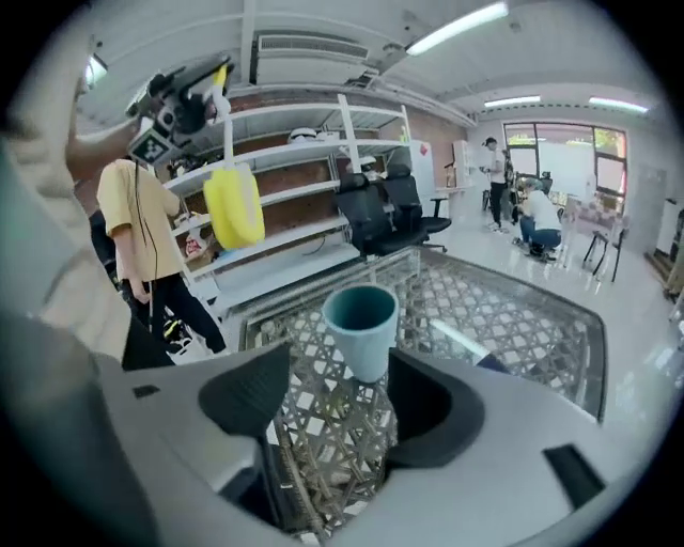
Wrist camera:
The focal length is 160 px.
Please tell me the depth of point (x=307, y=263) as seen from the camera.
1.97 m.
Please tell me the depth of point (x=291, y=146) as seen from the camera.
1.24 m.
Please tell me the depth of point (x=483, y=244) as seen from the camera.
1.88 m.
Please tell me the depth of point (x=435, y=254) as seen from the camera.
0.50 m.
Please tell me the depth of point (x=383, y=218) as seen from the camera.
1.59 m.
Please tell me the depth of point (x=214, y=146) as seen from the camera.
1.28 m.
